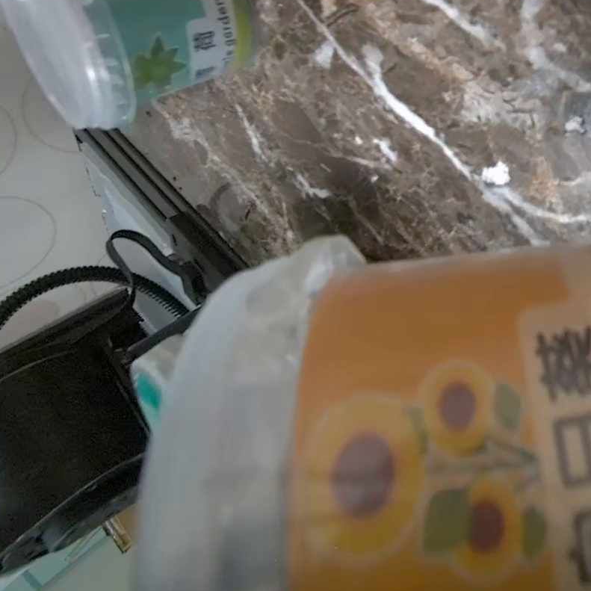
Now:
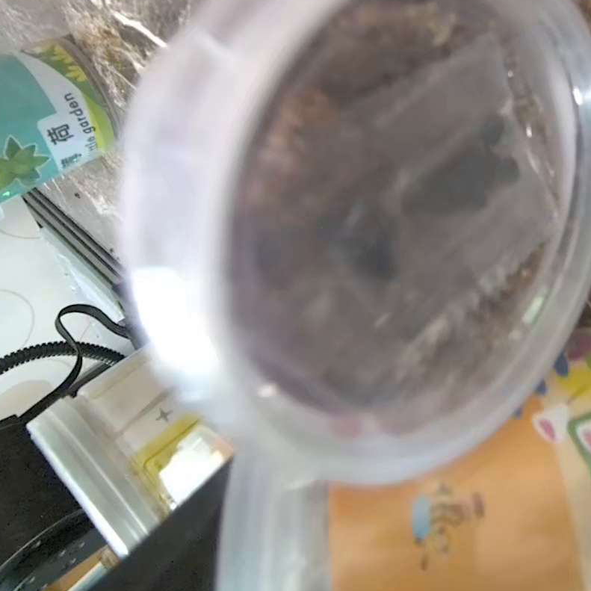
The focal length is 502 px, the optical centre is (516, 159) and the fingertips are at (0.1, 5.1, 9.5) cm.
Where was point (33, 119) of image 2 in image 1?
[183, 18]
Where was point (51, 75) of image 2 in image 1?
out of view
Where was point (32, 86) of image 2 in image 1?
out of view
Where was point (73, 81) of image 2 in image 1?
out of view
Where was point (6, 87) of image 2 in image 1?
out of view
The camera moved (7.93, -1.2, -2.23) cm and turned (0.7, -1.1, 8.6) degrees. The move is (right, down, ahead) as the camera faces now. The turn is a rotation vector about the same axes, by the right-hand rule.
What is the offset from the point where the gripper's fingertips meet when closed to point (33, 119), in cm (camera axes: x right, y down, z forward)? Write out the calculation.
Match in image 1: (183, 18)
Lens distortion: small
Without the rotation = (183, 18) rotated by (-0.7, 1.1, -8.6) degrees = (181, 76)
Shift in x = 181 − 33 = 148 px
Pixels from centre = 181 − 516 = -335 px
Depth = (focal length × move right − pixels from centre × move ahead) ÷ shift = (502 × 7.93 − (-335) × (-2.23)) ÷ 148 = (3980.86 − 747.05) ÷ 148 = 3233.81 ÷ 148 = 21.9 cm
Right of the camera = (x − centre x) × depth ÷ focal length = (33 − 516) × 21.9 ÷ 502 = -21.1 cm
Down from the camera = (y − centre y) × depth ÷ focal length = (119 − 159) × 21.9 ÷ 502 = -1.7 cm
Offset = (right, down, depth) − fingertips = (-21.1, -1.7, 21.9) − (0.1, 5.1, 9.5) = (-21.2, -6.8, 12.4) cm
Between the fingers? no
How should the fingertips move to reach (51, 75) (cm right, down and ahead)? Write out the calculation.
Match in image 1: out of view, so can't triangulate
Estimated depth ≈ 22.2 cm
Right of the camera ≈ -20.7 cm
Down from the camera ≈ -3.5 cm
Offset = (right, down, depth) − fingertips = (-20.7, -3.5, 22.2) − (0.1, 5.1, 9.5) = (-20.8, -8.6, 12.7) cm
Between the fingers? no
